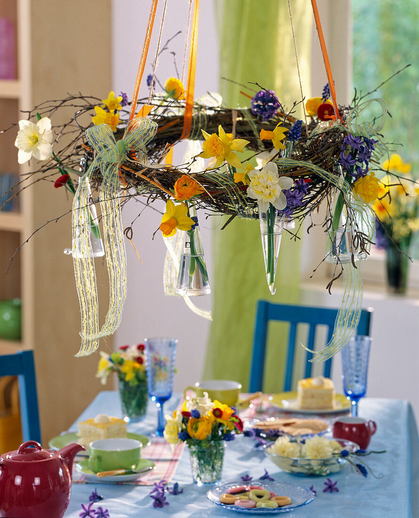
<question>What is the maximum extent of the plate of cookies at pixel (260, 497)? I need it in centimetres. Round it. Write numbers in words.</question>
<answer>Eighteen centimetres.</answer>
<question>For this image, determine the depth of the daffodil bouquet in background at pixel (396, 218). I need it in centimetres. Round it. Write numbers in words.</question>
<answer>Two hundred ninety-eight centimetres.</answer>
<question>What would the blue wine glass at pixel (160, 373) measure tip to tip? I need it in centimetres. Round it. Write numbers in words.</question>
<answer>Twenty-one centimetres.</answer>
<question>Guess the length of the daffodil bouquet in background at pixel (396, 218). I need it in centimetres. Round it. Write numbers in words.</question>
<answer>Forty centimetres.</answer>
